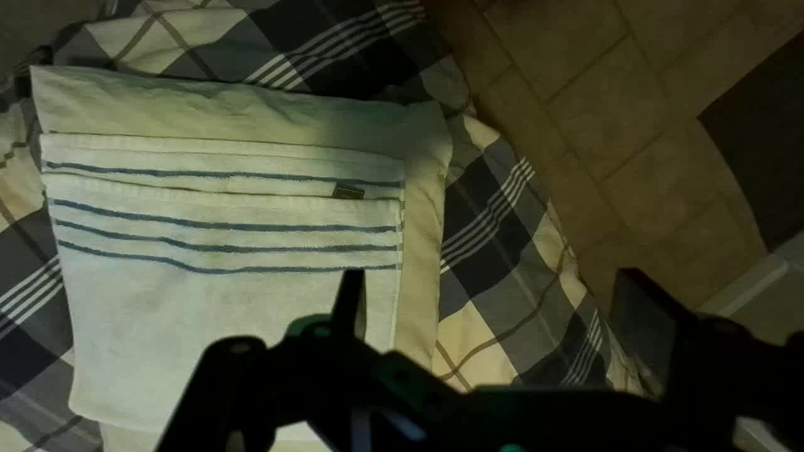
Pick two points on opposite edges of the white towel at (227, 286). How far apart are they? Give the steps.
Real size ≈ 37.6 cm
Opposite edges: (65, 281), (398, 293)
Apparent size = √((398 - 65)² + (293 - 281)²) = 333 px
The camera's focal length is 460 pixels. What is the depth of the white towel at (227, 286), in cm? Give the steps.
Depth = focal length · real size / apparent size = 460 · 37.6 / 333 = 51.9 cm
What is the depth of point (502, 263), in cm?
65.9
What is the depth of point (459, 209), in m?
0.635
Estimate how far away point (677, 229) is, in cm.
146.2
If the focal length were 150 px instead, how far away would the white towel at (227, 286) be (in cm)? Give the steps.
Depth = focal length · real size / apparent size = 150 · 37.6 / 333 = 16.9 cm
